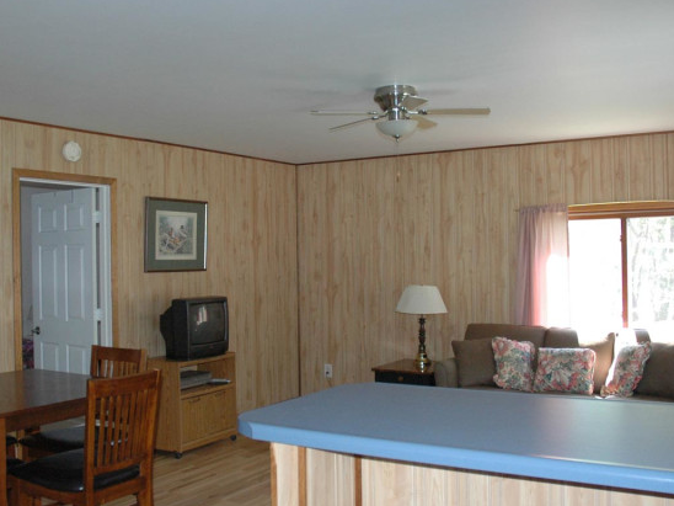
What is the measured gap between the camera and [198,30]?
276 cm

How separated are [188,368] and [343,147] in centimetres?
224

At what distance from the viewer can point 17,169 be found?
4.39 m

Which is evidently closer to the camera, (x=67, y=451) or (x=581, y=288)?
(x=67, y=451)

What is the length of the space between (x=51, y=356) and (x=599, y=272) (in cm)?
443

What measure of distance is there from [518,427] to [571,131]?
4214mm

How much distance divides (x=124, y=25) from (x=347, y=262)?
419cm

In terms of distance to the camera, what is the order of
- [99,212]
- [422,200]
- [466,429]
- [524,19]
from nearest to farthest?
1. [466,429]
2. [524,19]
3. [99,212]
4. [422,200]

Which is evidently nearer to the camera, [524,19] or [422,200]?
[524,19]

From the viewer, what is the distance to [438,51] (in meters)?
3.15

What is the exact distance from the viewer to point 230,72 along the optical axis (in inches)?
133

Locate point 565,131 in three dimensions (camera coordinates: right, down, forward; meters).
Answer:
(1.68, -0.90, 5.25)

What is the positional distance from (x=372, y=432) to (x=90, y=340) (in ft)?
13.1

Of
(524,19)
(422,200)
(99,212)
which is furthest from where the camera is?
(422,200)

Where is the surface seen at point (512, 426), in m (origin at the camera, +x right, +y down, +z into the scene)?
(0.37, 0.36, 1.48)

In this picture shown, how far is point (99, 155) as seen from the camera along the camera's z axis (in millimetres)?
4913

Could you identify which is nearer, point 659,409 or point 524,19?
point 659,409

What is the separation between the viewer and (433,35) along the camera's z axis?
2924 mm

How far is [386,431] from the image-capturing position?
143cm

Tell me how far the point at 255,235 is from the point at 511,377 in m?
2.60

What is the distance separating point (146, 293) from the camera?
5.27 m

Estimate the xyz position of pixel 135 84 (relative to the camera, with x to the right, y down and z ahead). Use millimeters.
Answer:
(-1053, -883, 3575)

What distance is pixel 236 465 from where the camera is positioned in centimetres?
487
